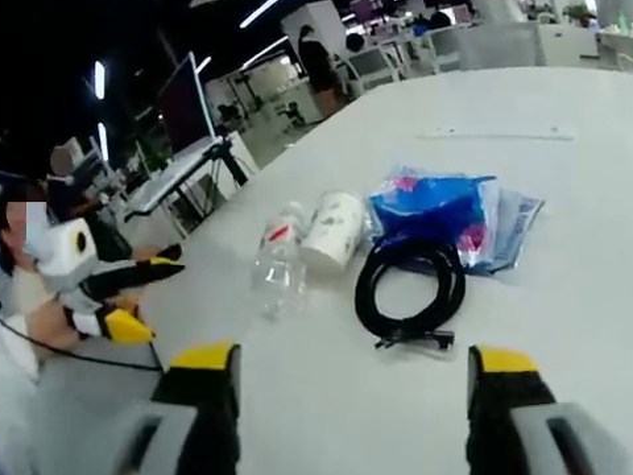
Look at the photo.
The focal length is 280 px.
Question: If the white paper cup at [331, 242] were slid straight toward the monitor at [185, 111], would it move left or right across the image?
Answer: left

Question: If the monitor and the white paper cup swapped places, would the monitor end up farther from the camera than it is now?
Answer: no

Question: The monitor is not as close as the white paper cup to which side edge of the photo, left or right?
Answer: right

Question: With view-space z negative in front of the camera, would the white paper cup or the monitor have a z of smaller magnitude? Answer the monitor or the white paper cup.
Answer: the white paper cup

